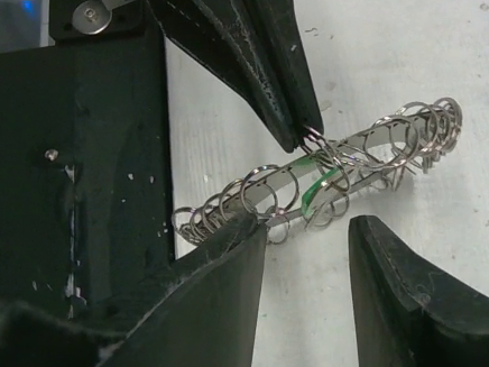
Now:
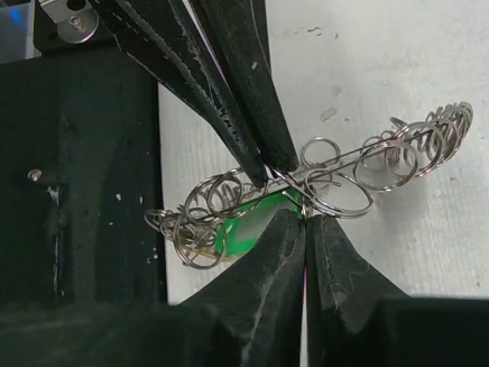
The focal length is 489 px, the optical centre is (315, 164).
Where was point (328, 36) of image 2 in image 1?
[324, 36]
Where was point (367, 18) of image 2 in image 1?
[359, 22]
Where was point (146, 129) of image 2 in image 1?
[156, 115]
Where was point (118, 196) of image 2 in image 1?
[130, 176]
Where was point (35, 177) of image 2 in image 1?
[52, 157]
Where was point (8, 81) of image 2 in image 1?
[23, 67]
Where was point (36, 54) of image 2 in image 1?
[50, 43]
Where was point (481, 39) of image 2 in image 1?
[460, 45]
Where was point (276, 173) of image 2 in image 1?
moved
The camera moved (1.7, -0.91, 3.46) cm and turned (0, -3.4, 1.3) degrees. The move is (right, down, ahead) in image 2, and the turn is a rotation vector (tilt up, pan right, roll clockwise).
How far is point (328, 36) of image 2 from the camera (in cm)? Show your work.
Match in image 1: (324, 36)
Lens distortion: small
Corrected for the turn = (324, 36) rotated by (0, 3.4, -1.3) degrees = (350, 35)
Parallax in x = 350 − 328 = 22 px
Pixels from centre = 350 − 315 = 35 px
Depth = (focal length × move right − pixels from centre × move ahead) ÷ parallax = (489 × 1.7 − 35 × 3.46) ÷ 22 = (831.3 − 121.1) ÷ 22 = 710.2 ÷ 22 = 32.3 cm
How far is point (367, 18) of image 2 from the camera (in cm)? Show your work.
Match in image 1: (359, 22)
Lens distortion: small
Corrected for the turn = (359, 22) rotated by (0, 3.4, -1.3) degrees = (385, 20)
Parallax in x = 385 − 367 = 18 px
Pixels from centre = 385 − 315 = 70 px
Depth = (focal length × move right − pixels from centre × move ahead) ÷ parallax = (489 × 1.7 − 70 × 3.46) ÷ 18 = (831.3 − 242.2) ÷ 18 = 589.1 ÷ 18 = 32.7 cm
